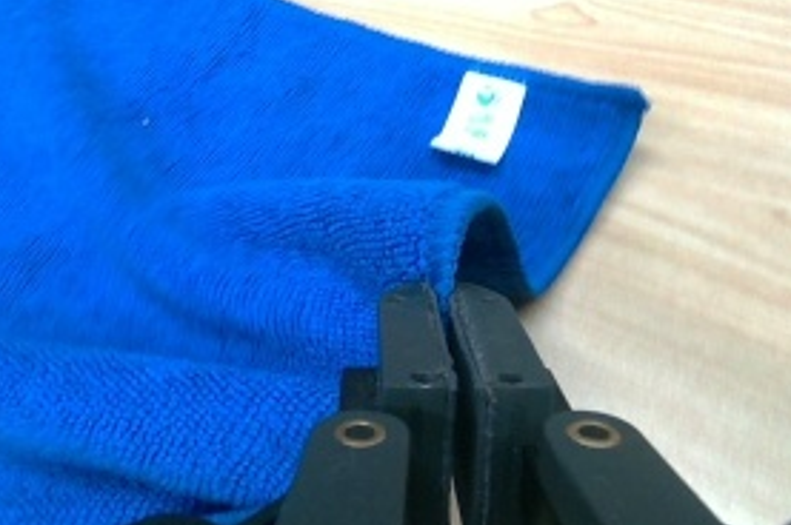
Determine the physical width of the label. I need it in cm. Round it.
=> 2 centimeters
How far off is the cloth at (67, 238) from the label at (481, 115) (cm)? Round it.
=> 13 centimeters
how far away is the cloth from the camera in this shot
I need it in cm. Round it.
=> 20 centimeters
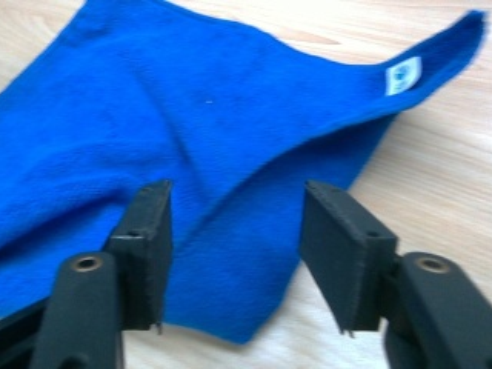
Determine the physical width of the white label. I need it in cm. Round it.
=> 2 centimeters
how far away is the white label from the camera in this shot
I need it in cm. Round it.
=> 18 centimeters
